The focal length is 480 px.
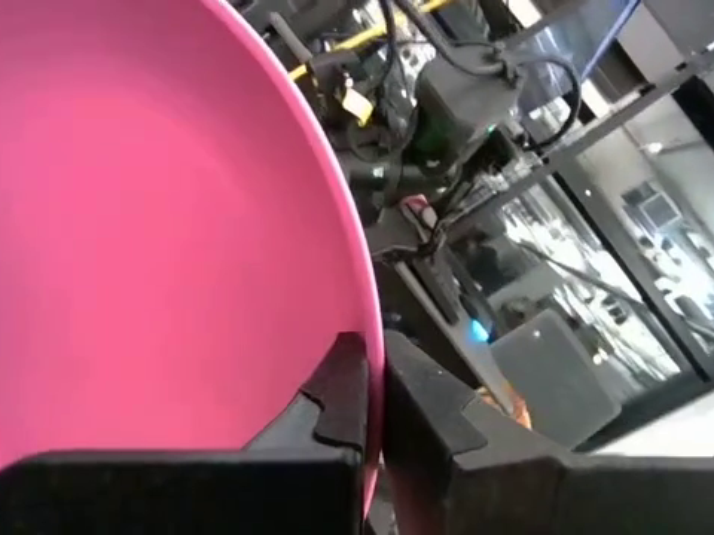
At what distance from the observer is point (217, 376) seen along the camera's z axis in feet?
0.442

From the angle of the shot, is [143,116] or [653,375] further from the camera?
[653,375]

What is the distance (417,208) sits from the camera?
0.617m

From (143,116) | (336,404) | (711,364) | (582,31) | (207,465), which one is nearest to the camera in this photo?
(207,465)

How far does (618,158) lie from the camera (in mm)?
2912

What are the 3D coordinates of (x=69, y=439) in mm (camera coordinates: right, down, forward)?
(-91, 54, 143)

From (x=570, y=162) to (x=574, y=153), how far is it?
7.2cm

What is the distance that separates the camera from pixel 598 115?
279.8 cm

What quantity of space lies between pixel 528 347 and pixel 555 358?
9.3 cm

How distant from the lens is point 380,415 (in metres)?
0.092

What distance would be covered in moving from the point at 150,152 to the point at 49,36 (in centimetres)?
3.7

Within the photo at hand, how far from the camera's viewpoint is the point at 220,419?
13.4 centimetres

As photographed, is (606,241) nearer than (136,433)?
No

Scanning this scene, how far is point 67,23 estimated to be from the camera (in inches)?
4.45

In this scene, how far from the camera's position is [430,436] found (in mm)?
67

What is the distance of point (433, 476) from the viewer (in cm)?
6.6

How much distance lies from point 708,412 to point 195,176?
3.158 metres

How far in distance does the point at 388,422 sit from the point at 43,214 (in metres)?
0.118

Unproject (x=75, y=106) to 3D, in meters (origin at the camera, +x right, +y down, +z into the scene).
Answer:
(-0.077, -0.044, 0.125)

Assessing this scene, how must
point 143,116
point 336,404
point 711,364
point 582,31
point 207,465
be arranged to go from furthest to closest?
point 711,364, point 582,31, point 143,116, point 336,404, point 207,465

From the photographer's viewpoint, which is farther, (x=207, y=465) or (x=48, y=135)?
(x=48, y=135)

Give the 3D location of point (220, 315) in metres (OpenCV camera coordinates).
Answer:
(-0.038, 0.014, 0.132)

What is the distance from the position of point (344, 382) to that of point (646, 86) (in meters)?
3.218
